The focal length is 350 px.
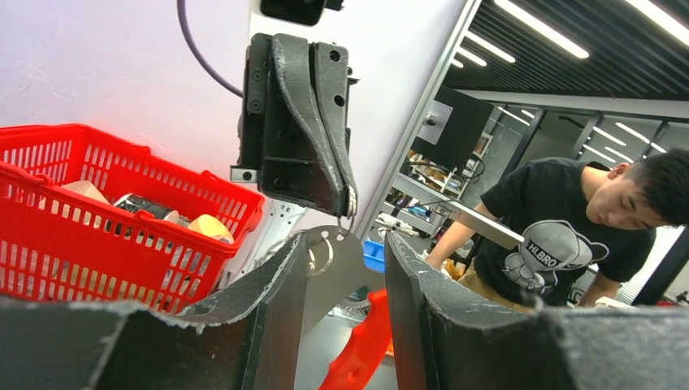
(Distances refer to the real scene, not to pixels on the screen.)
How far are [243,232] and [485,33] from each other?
4.563 m

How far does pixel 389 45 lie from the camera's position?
824 mm

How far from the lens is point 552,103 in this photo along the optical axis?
4816mm

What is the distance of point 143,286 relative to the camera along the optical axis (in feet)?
1.900

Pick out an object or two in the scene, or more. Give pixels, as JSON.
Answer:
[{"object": "flat metal key", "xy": [327, 262]}]

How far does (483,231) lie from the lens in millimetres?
1023

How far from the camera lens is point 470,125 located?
0.982m

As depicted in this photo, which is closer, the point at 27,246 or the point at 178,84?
the point at 27,246

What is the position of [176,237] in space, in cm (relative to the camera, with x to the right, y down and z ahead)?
(-27.0, 6.5, 54.3)

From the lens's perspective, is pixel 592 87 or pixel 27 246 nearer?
pixel 27 246

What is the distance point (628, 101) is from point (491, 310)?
5202mm

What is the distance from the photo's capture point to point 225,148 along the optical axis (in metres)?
0.838

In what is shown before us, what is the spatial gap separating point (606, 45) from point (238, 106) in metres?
3.873

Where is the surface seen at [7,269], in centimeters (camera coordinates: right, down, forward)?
(-55.1, 11.9, 56.0)

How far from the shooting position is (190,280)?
58.8cm

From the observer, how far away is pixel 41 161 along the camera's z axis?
2.241ft

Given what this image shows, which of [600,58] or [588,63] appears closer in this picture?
[600,58]

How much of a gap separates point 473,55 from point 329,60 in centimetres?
546.6
